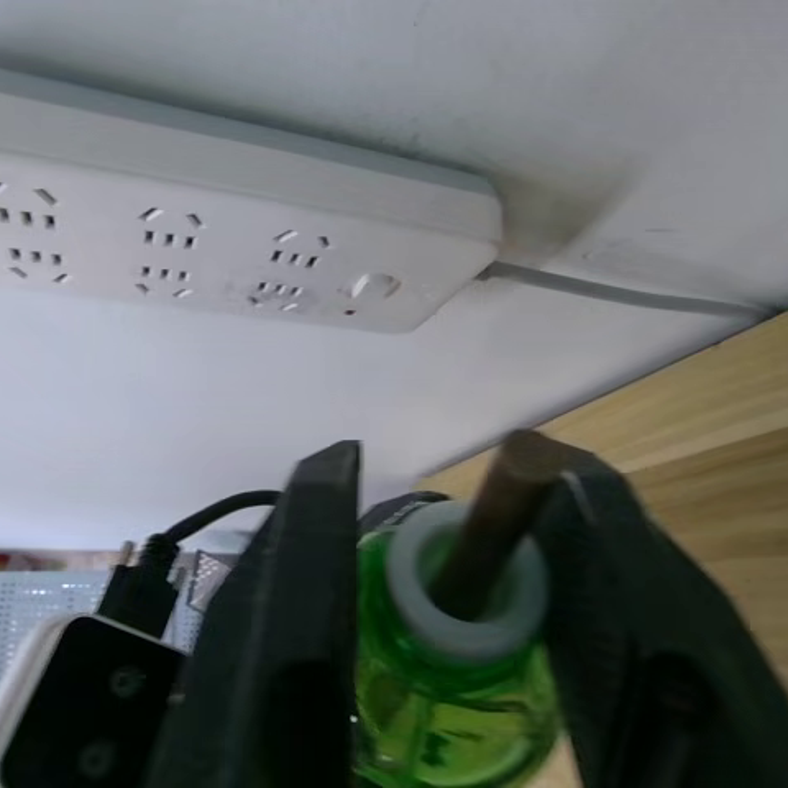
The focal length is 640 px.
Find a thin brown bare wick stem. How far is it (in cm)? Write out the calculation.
Location: (490, 524)
Edge pixels: (453, 614), (541, 436)
Apparent span = √((541 − 453)² + (614 − 436)²) = 199 px
Real span ≈ 2.5 cm
Distance = focal length × real span ÷ apparent span = 640 × 2.5 ÷ 199 = 8.0 cm
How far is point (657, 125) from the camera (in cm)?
19.4
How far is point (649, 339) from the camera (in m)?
0.34
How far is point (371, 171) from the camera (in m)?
0.19
